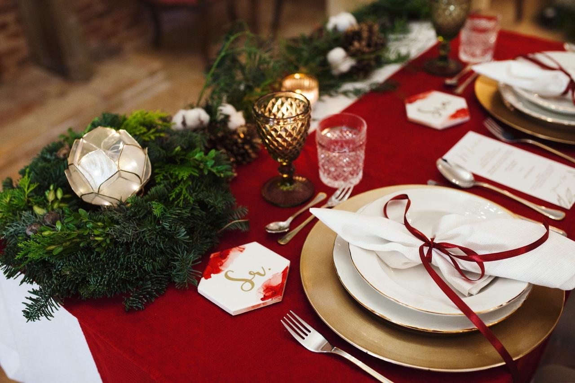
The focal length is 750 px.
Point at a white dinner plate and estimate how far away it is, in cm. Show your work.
Location: (402, 311)
Opposite edges: (340, 280), (502, 319)
Span in pixels = sqrt((502 - 340)^2 + (319 - 280)^2) = 167 px
Physical span: about 17.9 cm
Distance = focal length * physical span / span in pixels = 750 * 17.9 / 167 = 80.4 cm
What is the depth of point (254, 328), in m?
0.858
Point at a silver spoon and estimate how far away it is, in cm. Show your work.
Location: (471, 182)
Opposite edges: (435, 163), (563, 218)
Span in pixels = sqrt((563 - 435)^2 + (218 - 163)^2) = 139 px
Physical span: about 19.5 cm
Distance = focal length * physical span / span in pixels = 750 * 19.5 / 139 = 105.2 cm
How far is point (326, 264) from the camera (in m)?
0.904
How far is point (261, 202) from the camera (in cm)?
105.5
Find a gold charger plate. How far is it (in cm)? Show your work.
Location: (405, 339)
Opposite edges: (302, 276), (536, 345)
Span in pixels = sqrt((536 - 302)^2 + (345 - 276)^2) = 244 px
Physical span: about 26.4 cm
Distance = focal length * physical span / span in pixels = 750 * 26.4 / 244 = 81.1 cm
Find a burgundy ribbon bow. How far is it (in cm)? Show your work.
Location: (456, 265)
Opposite edges: (402, 194), (518, 379)
Span in pixels = sqrt((518 - 402)^2 + (379 - 194)^2) = 218 px
Physical span: about 23.7 cm
Distance = focal length * physical span / span in pixels = 750 * 23.7 / 218 = 81.5 cm
